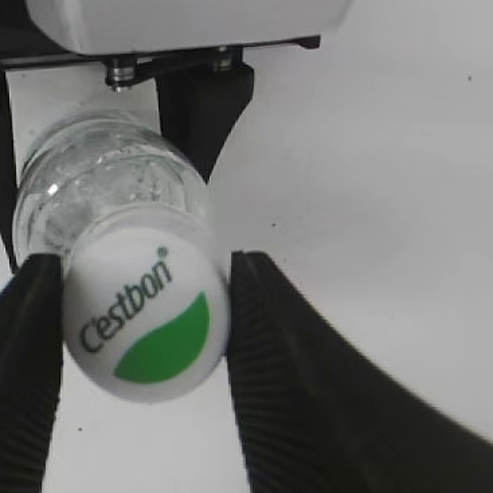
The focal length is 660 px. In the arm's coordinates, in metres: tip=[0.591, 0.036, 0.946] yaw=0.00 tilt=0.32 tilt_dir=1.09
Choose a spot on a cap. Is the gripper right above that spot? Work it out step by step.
Cap: pixel (145, 325)
Spot straight below the gripper: (148, 304)
Gap right in the image ~ -0.002 m
Gap up in the image ~ -0.002 m
Image right, in the arm's axes = (cos(yaw), sin(yaw)) = (cos(0.00), sin(0.00)) = (1.000, 0.000)
Image up, in the arm's axes = (-sin(yaw), cos(yaw)) = (0.000, 1.000)
Move = gap right * image right + gap up * image up = -0.002 * (1.000, 0.000) + (-0.002) * (0.000, 1.000) = (-0.002, -0.002) m
Goal = tip + move = (0.591, 0.036) + (-0.002, -0.002) = (0.589, 0.034) m
Distance to move = sqrt((-0.002)**2 + (-0.002)**2) = 0.003 m
Lined up (within 0.02 m)? 0.003 < 0.02, so yes
